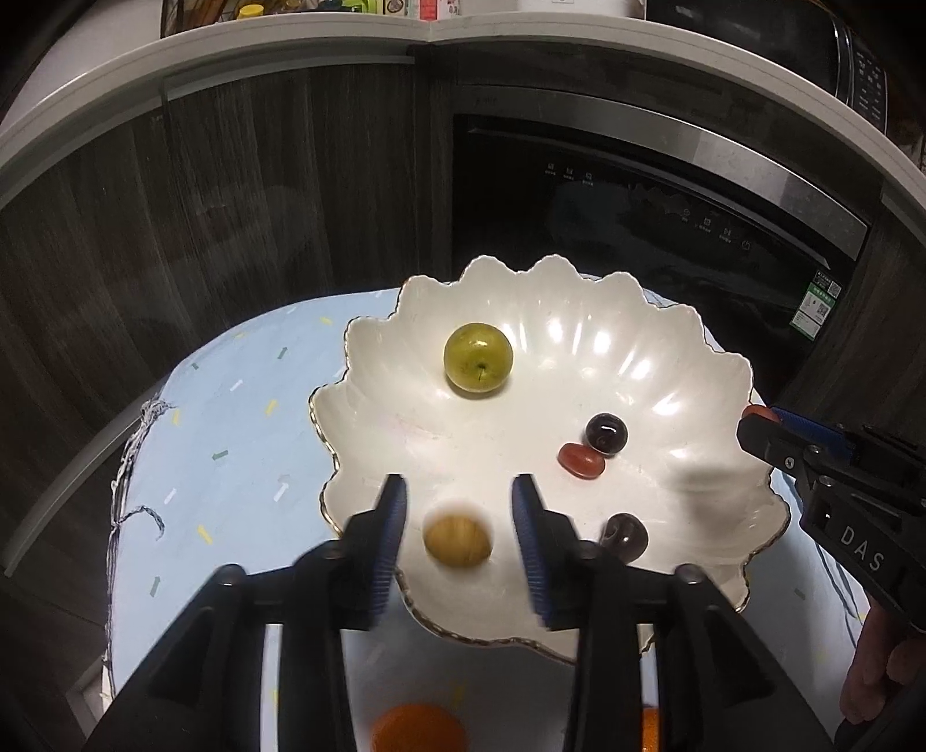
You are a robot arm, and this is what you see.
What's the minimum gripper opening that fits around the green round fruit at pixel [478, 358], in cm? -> approximately 4.7 cm
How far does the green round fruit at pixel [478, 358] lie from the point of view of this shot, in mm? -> approximately 233 mm
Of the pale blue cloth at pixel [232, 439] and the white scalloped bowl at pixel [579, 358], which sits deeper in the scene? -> the white scalloped bowl
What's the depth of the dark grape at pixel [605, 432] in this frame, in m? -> approximately 0.211 m
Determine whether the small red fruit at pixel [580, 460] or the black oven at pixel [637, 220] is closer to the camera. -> the small red fruit
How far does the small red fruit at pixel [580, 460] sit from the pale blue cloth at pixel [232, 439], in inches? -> approximately 9.7 in
